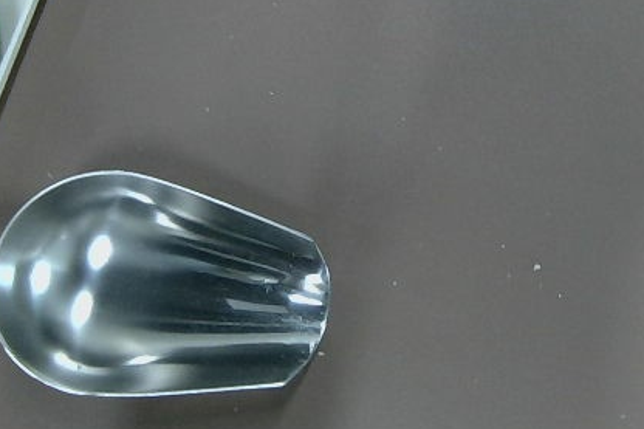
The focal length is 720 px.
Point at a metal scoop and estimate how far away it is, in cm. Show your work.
Location: (137, 285)
Endpoints: (108, 172), (108, 395)
Size in the image = 395 − 172 = 223 px
Actual size ≈ 10.2 cm
Depth = focal length × actual size / size in the image = 720 × 10.2 / 223 = 32.9 cm
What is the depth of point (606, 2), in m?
0.381
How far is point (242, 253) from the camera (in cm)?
33.9
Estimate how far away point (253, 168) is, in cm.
36.7
